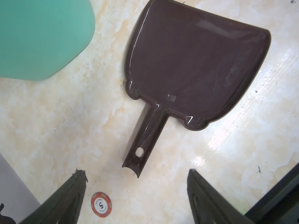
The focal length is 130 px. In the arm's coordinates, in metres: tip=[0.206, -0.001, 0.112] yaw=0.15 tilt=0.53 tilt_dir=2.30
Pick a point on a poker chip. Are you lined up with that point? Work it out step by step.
Poker chip: pixel (101, 204)
Spot straight below the gripper: (152, 141)
Error right in the picture ≈ -0.091 m
Error up in the picture ≈ -0.116 m
Picture right, in the arm's axes = (cos(yaw), sin(yaw)) = (cos(0.15), sin(0.15)) = (0.989, 0.149)
Picture up, in the arm's axes = (-sin(yaw), cos(yaw)) = (-0.149, 0.989)
Move = error right × picture right + error up × picture up = -0.091 × (0.989, 0.149) + (-0.116) × (-0.149, 0.989) = (-0.073, -0.128) m
New position = tip + move = (0.206, -0.001) + (-0.073, -0.128) = (0.133, -0.129) m
Length of the move = √((-0.073)² + (-0.128)²) = 0.147 m
Lined up (within 0.02 m)? 0.147 ≥ 0.02, so no
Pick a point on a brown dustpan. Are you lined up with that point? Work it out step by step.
Brown dustpan: pixel (195, 64)
Spot straight below the gripper: (152, 141)
Error right in the picture ≈ 0.057 m
Error up in the picture ≈ 0.105 m
Picture right, in the arm's axes = (cos(yaw), sin(yaw)) = (cos(0.15), sin(0.15)) = (0.989, 0.149)
Picture up, in the arm's axes = (-sin(yaw), cos(yaw)) = (-0.149, 0.989)
Move = error right × picture right + error up × picture up = 0.057 × (0.989, 0.149) + 0.105 × (-0.149, 0.989) = (0.041, 0.112) m
New position = tip + move = (0.206, -0.001) + (0.041, 0.112) = (0.247, 0.111) m
Length of the move = √(0.041² + 0.112²) = 0.119 m
Lined up (within 0.02 m)? 0.119 ≥ 0.02, so no
